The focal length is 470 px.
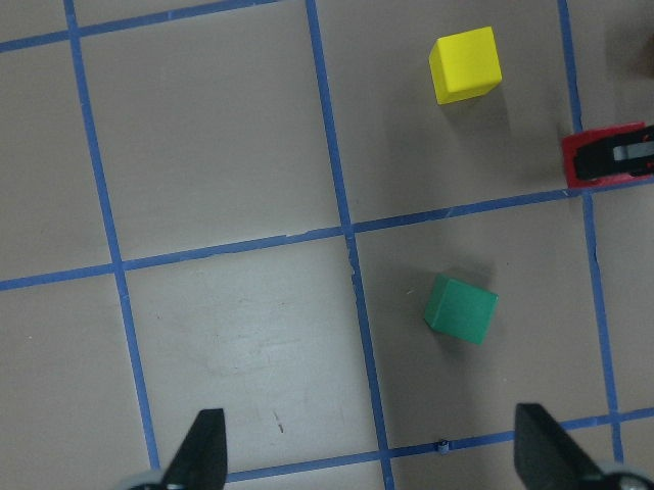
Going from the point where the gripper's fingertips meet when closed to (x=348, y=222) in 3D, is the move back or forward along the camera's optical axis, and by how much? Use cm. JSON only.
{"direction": "forward", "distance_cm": 31.9}

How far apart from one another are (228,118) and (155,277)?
177 millimetres

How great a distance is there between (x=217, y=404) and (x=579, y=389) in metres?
0.374

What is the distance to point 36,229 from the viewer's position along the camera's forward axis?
1.587ft

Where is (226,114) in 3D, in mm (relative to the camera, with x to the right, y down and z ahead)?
(-103, -132, 474)

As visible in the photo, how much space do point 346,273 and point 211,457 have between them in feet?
1.174

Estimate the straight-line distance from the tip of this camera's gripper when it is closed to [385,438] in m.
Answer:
0.364

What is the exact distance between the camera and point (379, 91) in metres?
0.470

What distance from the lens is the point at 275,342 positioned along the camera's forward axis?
48.8cm

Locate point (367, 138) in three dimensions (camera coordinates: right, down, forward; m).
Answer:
(0.038, -0.109, 0.473)

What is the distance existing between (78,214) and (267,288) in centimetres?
20.6

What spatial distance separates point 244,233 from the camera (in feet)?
1.579

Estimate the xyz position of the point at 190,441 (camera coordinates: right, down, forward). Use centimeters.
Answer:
(-3.6, 5.1, 12.4)

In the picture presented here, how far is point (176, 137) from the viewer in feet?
1.562

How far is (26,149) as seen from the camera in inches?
18.86

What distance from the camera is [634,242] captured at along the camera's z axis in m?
0.476

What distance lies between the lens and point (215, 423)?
0.135 m

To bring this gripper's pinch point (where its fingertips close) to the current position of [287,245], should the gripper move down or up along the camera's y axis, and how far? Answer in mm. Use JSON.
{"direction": "up", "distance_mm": 59}

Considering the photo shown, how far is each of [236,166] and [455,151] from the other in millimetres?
220

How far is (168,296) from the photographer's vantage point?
486 mm

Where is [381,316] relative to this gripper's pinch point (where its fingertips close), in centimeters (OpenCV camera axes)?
(4.1, 1.4, 32.4)

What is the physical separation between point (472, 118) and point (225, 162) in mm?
251
